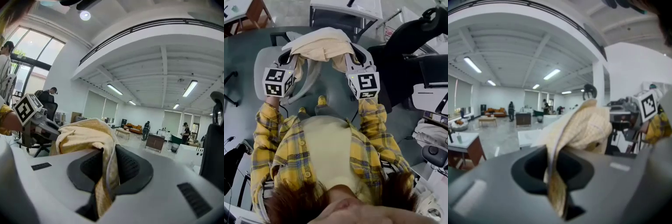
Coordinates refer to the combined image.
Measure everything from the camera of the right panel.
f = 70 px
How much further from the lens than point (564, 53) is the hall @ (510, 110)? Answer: 1.83 metres farther.
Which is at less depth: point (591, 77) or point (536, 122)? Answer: Going with point (591, 77).
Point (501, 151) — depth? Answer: Depth: 1.17 metres.
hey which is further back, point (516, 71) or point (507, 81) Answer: Probably point (507, 81).
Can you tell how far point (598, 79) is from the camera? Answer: 1.65 metres.
